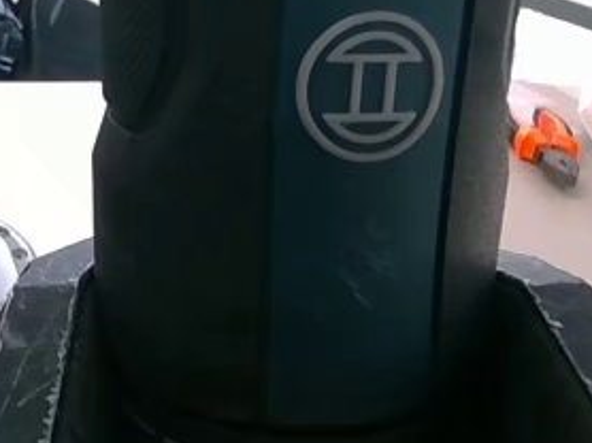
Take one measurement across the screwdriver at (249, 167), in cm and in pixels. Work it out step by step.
Actual size ≈ 3.5 cm
Edge pixels: (94, 165), (505, 171)
Size in the image = √((505 − 94)² + (171 − 165)²) = 411 px
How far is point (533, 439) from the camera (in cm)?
7.1
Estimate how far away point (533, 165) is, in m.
0.64
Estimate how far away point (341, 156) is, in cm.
6.3
